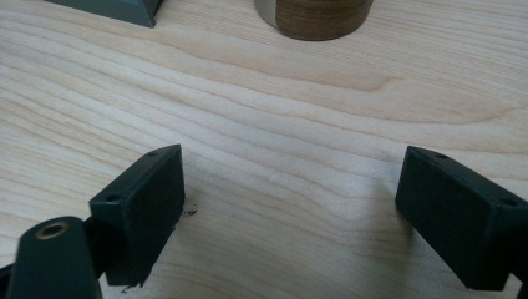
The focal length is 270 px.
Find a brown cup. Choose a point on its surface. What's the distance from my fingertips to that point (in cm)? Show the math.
Where the fingertips would meet: at (285, 165), depth ≈ 11.2 cm
Brown cup: at (309, 20), depth ≈ 12.9 cm
Ahead = object depth - fingertip depth = 12.9 - 11.2 = 1.7 cm
Right of the fingertips ≈ 1.3 cm
Down from the fingertips ≈ -6.8 cm
Total distance = √(ahead² + right² + down²) = √(1.7² + 1.3² + (-6.8)²) = 7.1 cm
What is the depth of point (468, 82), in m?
0.128
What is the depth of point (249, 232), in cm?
9.8
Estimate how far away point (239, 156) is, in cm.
11.2
